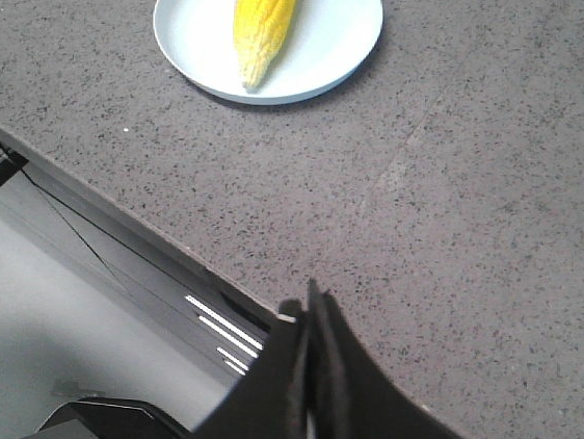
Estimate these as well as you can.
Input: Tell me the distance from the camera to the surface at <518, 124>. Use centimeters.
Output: 37.9 cm
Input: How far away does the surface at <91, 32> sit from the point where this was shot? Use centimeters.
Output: 42.7 cm
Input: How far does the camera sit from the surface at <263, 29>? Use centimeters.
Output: 37.7 cm
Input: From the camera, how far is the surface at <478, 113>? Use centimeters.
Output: 38.4 cm
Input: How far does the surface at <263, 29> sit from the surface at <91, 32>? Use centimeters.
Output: 15.5 cm
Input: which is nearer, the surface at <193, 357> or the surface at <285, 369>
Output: the surface at <285, 369>
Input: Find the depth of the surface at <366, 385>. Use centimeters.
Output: 7.9 cm
